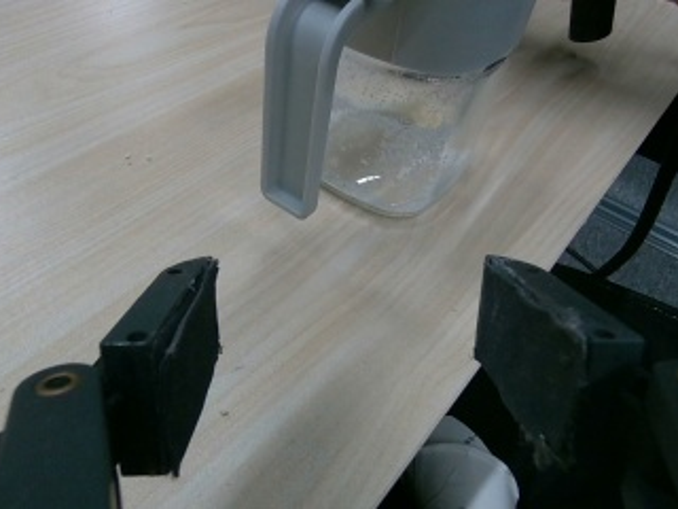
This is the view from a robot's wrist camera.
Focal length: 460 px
Give me the direct distance from the spot at (541, 45) to the spot at (223, 132).
A: 23.1 centimetres B: 13.5 centimetres
A: 23.1 centimetres
Which is further into the scene, the spot at (623, 85) or the spot at (581, 440)?
A: the spot at (581, 440) B: the spot at (623, 85)
B: the spot at (623, 85)
Judging from the image, how far is the spot at (581, 440) from the spot at (134, 90)?
A: 25.3 centimetres B: 13.0 centimetres
A: 25.3 centimetres
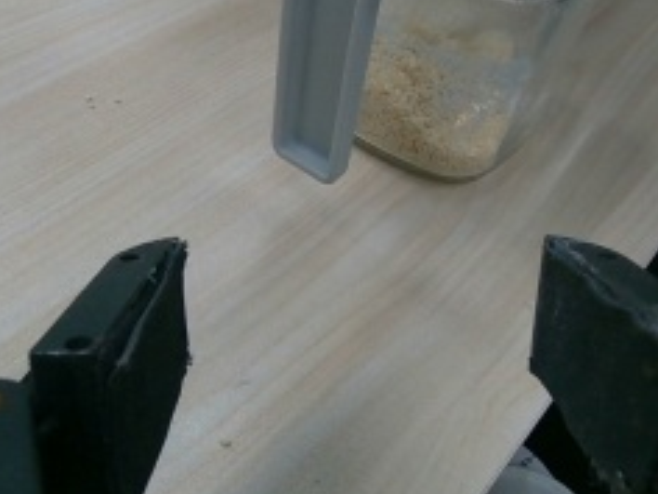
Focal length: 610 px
Give me the direct distance from the spot at (570, 210) to the spot at (54, 300).
A: 3.3 centimetres B: 7.2 centimetres C: 15.5 centimetres
C: 15.5 centimetres
Which is further into the scene, the spot at (570, 210) or the spot at (461, 417)?
A: the spot at (461, 417) B: the spot at (570, 210)
B: the spot at (570, 210)
Judging from the image, how far is the spot at (82, 118) from the spot at (269, 180)?
A: 6.8 centimetres B: 12.3 centimetres
A: 6.8 centimetres
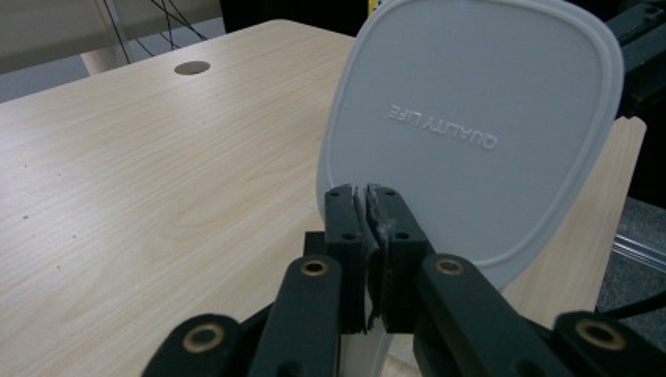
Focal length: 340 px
Give me the direct distance from the spot at (473, 192) to the spot at (577, 208).
A: 23.7 centimetres B: 51.3 centimetres C: 111.1 centimetres
A: 23.7 centimetres
Which is further into the scene, the spot at (473, 192) or the spot at (73, 65)?
A: the spot at (73, 65) B: the spot at (473, 192)
A: the spot at (73, 65)
Judging from the image, how far is the spot at (390, 286) from the spot at (644, 252)?
A: 67.0 centimetres B: 96.5 centimetres C: 138.9 centimetres
C: 138.9 centimetres
